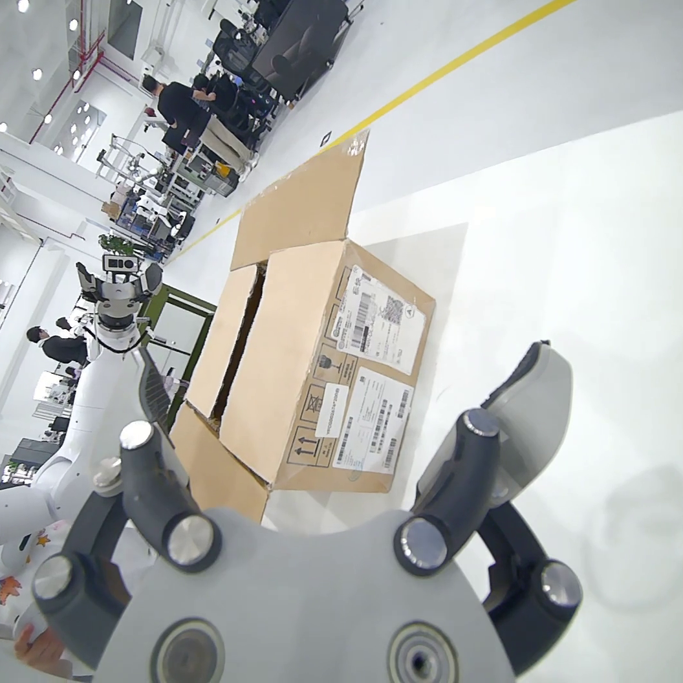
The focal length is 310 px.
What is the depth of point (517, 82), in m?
1.19
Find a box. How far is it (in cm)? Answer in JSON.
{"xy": [305, 378], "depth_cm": 27.2}
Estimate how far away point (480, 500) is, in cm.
6.2
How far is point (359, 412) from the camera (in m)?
0.31
